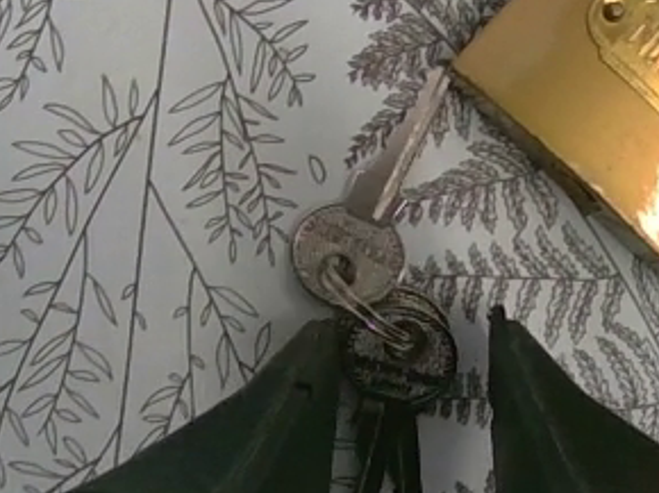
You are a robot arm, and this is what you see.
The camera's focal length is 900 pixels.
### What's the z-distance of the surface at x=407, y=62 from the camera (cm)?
15.4 centimeters

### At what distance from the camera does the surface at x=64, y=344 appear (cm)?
15.7 centimeters

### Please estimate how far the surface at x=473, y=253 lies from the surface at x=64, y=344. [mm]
71 millimeters

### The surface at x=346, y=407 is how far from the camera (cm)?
15.5 centimeters

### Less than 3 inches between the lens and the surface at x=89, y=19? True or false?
False

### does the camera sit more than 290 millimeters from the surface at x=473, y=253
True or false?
False

